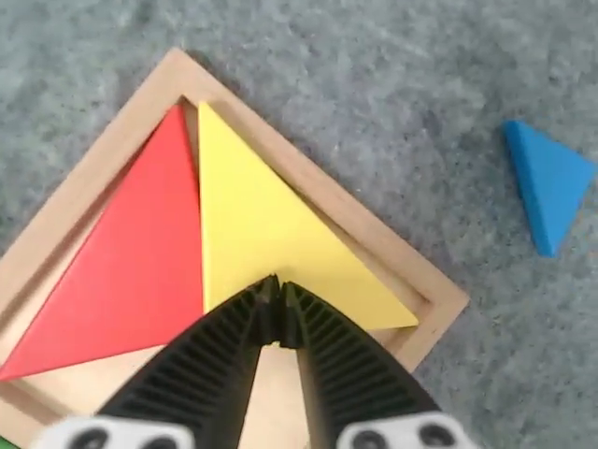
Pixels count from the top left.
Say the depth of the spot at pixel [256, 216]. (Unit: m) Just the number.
0.122
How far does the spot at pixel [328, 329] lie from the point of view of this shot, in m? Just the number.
0.103
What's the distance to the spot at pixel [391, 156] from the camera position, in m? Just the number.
0.140
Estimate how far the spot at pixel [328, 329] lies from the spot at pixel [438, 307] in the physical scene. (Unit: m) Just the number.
0.053
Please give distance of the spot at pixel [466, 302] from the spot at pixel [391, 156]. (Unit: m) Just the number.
0.055
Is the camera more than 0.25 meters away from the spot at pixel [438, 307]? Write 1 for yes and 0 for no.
0
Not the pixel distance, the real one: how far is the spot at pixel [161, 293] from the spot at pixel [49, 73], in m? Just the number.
0.072
